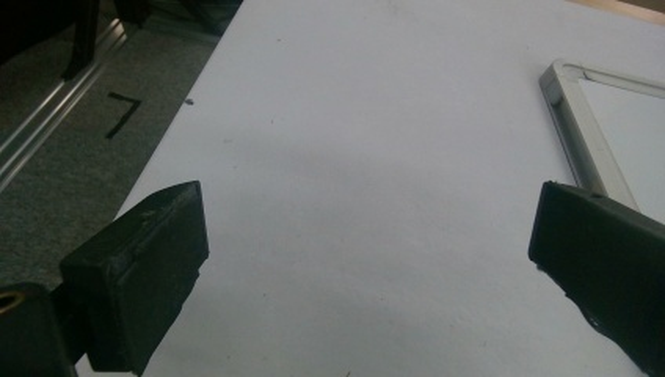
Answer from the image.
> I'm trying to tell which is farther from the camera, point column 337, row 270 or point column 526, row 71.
point column 526, row 71
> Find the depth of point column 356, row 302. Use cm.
approximately 12.5 centimeters
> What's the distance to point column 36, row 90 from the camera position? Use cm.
approximately 95.4 centimeters
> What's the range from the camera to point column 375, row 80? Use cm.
approximately 20.5 centimeters
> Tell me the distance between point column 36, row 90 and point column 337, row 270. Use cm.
approximately 121.4 centimeters
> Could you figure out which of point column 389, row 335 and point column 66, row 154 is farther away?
point column 66, row 154
